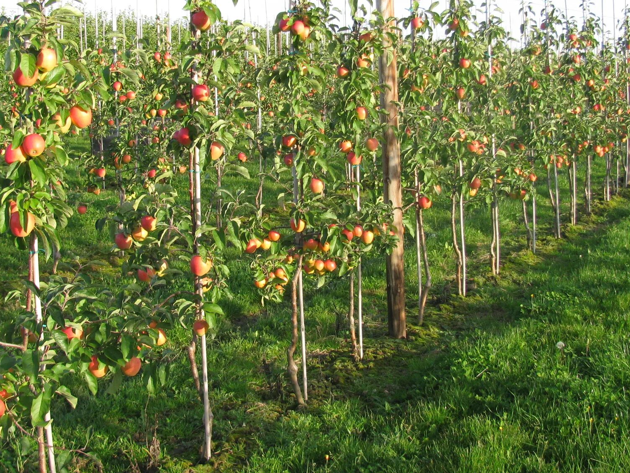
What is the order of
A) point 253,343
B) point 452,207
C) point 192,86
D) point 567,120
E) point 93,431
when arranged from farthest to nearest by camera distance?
1. point 567,120
2. point 452,207
3. point 253,343
4. point 93,431
5. point 192,86

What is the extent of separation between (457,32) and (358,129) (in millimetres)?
1957

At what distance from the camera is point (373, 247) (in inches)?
202

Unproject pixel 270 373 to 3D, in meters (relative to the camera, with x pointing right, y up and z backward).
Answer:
(-0.34, -1.05, -4.75)

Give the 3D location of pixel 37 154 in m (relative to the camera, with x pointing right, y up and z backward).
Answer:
(-1.09, 0.32, -2.36)

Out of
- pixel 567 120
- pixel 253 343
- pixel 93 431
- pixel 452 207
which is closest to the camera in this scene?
pixel 93 431

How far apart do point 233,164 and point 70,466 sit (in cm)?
200

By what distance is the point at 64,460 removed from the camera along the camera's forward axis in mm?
2792

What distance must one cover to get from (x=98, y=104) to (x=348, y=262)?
8072mm

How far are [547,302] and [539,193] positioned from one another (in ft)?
22.8

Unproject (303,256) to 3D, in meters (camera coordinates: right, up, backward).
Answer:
(-0.08, -0.14, -4.29)

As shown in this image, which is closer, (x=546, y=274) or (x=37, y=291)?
(x=37, y=291)

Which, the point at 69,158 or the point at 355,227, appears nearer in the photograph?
the point at 69,158

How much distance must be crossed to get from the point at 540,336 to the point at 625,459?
1.67 meters

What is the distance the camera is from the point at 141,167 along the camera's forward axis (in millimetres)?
6706

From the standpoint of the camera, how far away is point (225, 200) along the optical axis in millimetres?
3697

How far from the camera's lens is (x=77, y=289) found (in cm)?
276

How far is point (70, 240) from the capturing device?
26.1 feet

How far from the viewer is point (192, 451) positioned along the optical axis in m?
3.79

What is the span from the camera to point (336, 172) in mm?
4290

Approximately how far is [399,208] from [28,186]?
3.27 m

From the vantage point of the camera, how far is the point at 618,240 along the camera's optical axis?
760cm

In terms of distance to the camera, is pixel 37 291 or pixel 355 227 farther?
pixel 355 227
